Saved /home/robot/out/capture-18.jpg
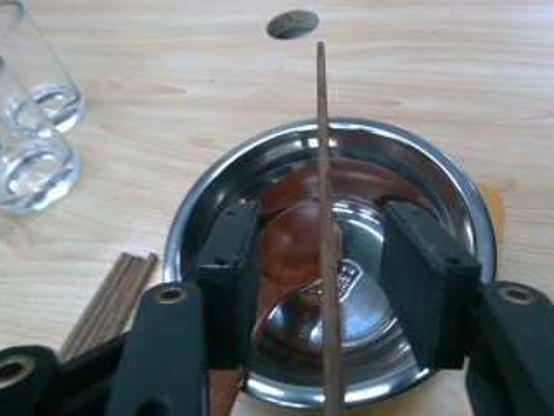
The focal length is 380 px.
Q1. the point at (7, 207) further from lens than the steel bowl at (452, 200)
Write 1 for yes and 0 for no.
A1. 1

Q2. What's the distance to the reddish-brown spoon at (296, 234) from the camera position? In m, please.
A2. 0.19 m

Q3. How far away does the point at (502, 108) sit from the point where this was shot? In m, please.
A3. 0.24 m

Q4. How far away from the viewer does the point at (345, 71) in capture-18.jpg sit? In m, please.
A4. 0.29 m

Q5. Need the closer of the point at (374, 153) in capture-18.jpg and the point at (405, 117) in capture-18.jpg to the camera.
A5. The point at (374, 153) in capture-18.jpg

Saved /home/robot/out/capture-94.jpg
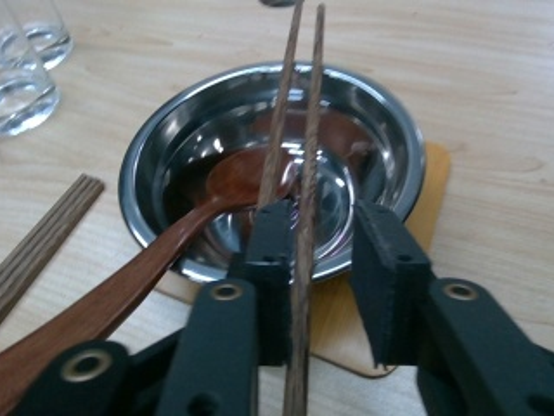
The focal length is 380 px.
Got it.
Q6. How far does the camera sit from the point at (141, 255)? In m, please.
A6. 0.13 m

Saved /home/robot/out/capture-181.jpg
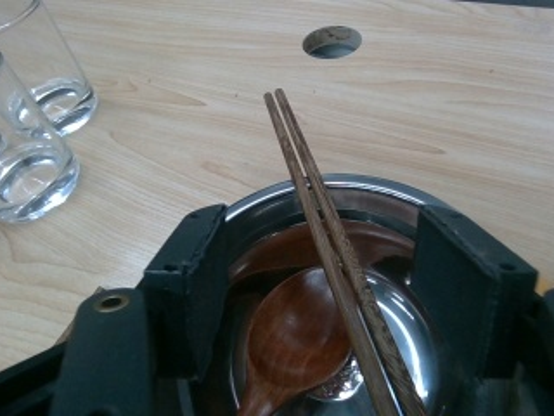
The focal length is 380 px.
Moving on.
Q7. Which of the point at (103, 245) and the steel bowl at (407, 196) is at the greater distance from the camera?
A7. The point at (103, 245)

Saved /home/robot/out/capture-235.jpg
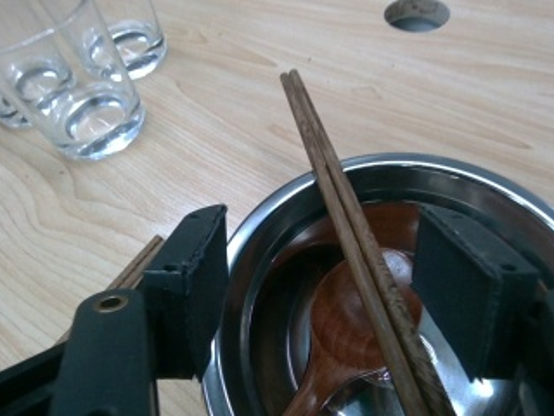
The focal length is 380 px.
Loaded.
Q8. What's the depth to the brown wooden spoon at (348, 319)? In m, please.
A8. 0.14 m

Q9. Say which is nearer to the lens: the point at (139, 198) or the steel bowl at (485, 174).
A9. The steel bowl at (485, 174)

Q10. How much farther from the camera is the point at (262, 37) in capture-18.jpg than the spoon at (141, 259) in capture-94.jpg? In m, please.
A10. 0.21 m

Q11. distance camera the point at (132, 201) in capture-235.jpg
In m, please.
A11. 0.23 m

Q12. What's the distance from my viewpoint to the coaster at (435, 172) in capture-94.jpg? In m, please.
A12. 0.21 m

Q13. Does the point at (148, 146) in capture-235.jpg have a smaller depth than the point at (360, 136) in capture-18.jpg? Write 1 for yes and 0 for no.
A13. 0

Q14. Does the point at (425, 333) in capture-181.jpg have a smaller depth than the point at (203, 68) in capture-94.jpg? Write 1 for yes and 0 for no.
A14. 1

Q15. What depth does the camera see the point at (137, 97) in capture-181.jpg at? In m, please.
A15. 0.31 m

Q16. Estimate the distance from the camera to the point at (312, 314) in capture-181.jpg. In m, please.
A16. 0.16 m

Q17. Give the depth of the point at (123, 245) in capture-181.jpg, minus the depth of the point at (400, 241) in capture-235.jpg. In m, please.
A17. 0.06 m

